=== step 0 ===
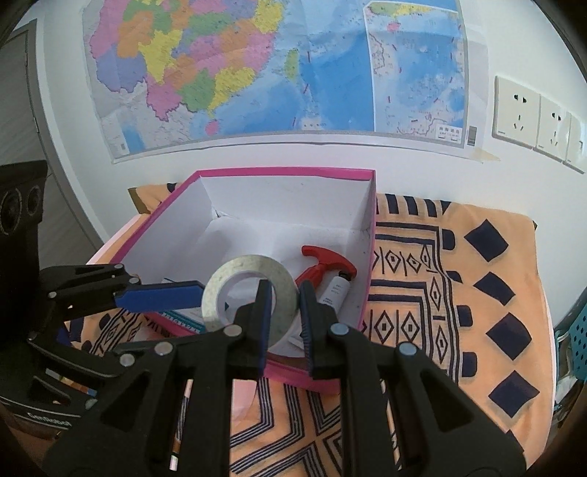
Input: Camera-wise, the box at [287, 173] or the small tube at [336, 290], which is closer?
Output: the small tube
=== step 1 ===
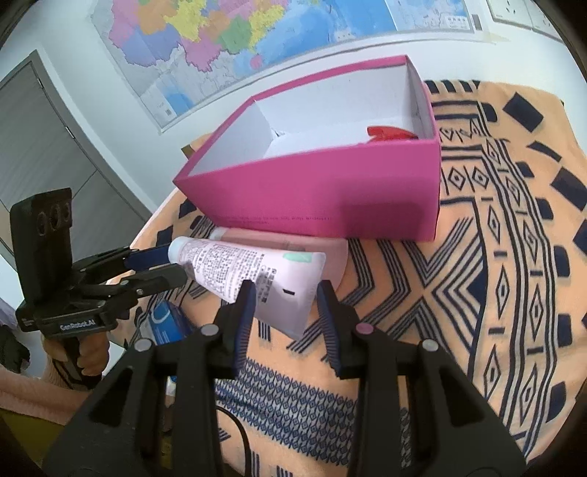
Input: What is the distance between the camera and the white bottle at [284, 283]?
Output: approximately 127 mm
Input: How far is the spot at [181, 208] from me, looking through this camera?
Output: approximately 452 mm
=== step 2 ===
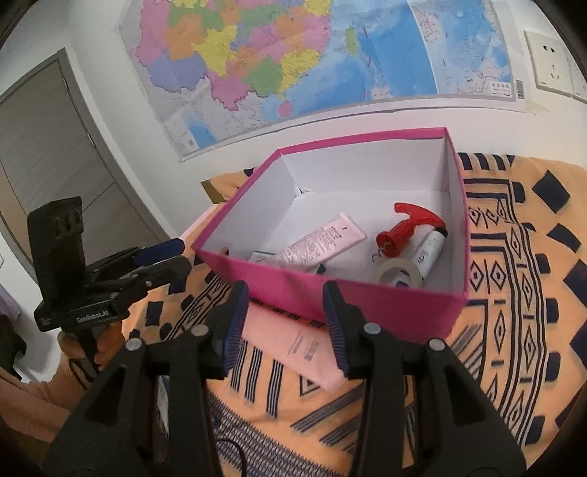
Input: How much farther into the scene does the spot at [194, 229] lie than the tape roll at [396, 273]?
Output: approximately 333 mm
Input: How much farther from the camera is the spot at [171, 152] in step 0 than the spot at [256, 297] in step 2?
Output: 172 mm
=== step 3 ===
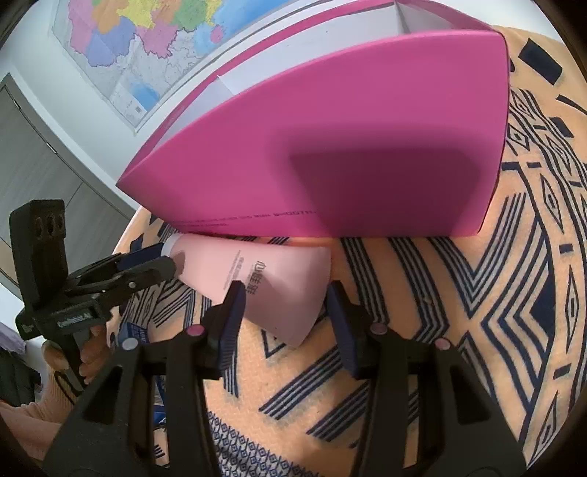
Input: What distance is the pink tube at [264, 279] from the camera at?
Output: approximately 132 mm
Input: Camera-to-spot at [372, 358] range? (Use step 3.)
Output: approximately 64 mm
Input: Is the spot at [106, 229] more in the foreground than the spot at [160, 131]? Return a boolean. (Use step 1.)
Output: false
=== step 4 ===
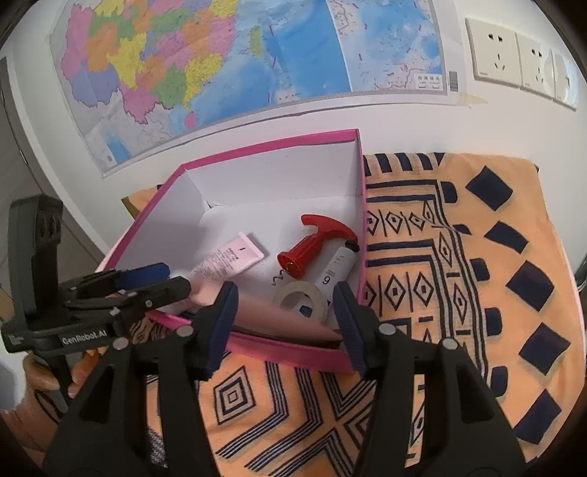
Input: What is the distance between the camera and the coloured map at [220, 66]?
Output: approximately 259 mm
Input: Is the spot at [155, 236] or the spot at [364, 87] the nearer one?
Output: the spot at [364, 87]
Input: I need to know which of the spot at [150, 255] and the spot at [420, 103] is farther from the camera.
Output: the spot at [150, 255]
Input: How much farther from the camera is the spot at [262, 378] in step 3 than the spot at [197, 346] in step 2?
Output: 46 mm
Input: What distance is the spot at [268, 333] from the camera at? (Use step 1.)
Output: approximately 188 mm
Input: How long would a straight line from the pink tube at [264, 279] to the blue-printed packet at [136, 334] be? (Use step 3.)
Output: approximately 160 mm
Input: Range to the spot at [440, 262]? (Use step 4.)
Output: approximately 209 mm
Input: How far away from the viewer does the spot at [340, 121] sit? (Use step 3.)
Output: approximately 67 mm
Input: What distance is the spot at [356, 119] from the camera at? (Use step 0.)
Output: approximately 265 mm
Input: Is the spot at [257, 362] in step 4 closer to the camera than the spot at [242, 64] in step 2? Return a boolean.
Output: true
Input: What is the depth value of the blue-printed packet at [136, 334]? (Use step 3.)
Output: approximately 172 mm
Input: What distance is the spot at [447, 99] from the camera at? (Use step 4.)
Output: approximately 196 mm
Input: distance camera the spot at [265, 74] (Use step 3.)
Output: approximately 269 mm
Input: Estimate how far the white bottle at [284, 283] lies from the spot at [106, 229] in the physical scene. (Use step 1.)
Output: approximately 1469 mm
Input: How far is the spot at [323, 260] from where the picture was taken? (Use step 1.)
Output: approximately 129 mm
